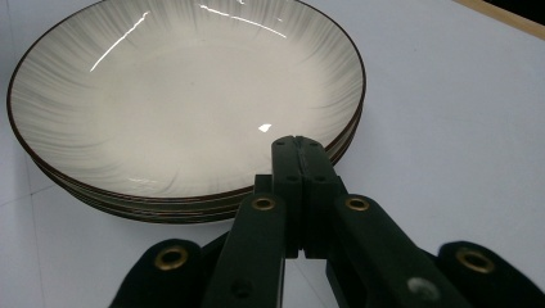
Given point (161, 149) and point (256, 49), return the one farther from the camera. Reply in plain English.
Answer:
Point (256, 49) is the more distant one.
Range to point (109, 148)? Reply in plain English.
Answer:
Close to 15.5 cm.
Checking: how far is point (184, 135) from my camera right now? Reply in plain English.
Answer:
That's 16.8 cm.
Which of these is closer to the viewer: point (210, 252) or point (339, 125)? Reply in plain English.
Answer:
Looks like point (210, 252).
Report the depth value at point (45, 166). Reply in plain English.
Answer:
11.0 cm.
